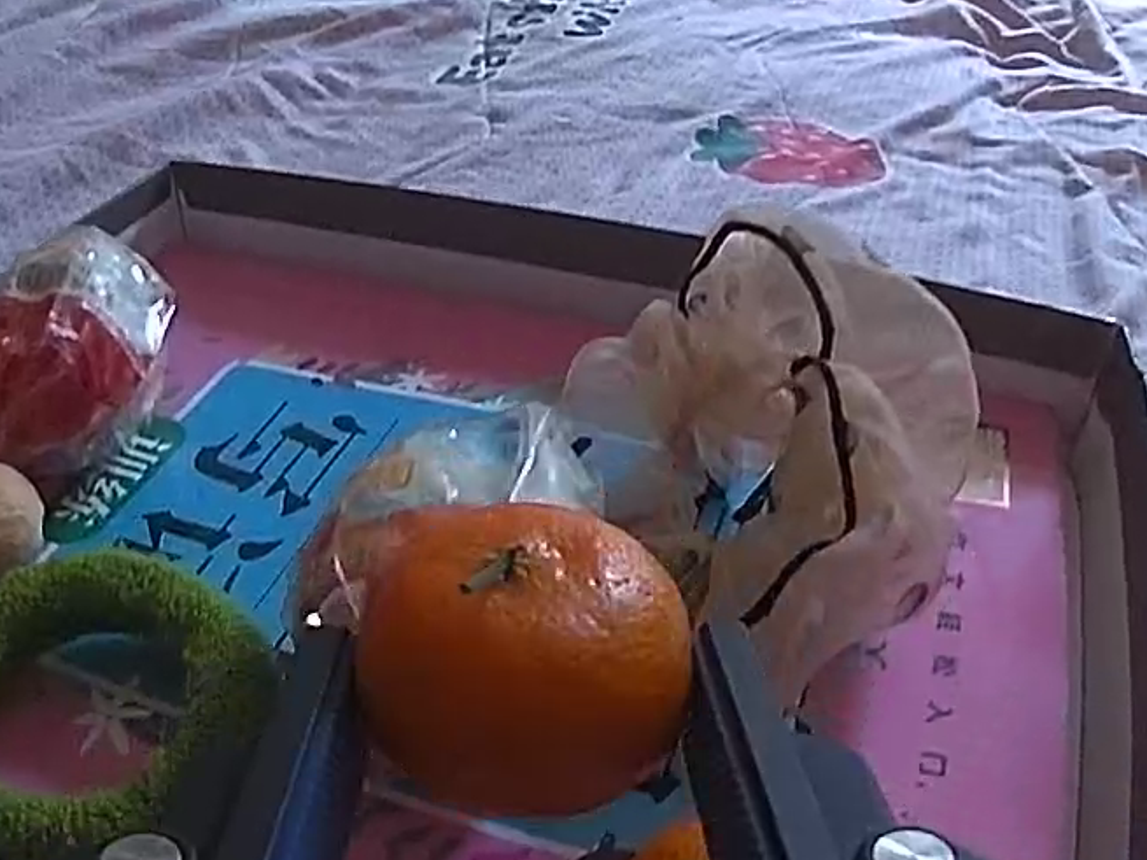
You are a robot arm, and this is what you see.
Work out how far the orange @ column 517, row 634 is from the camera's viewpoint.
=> Approximately 4.1 in.
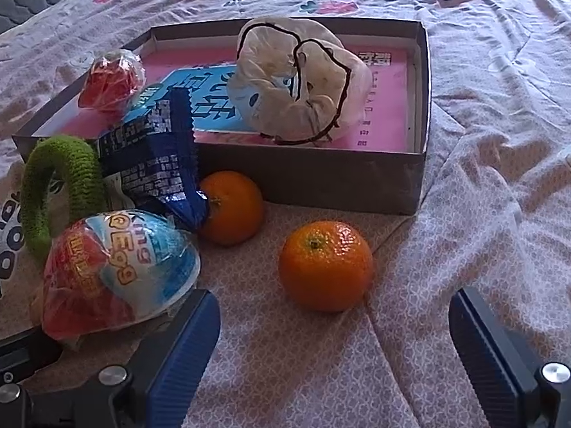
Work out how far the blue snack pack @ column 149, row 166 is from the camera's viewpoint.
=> Approximately 6.7 in.
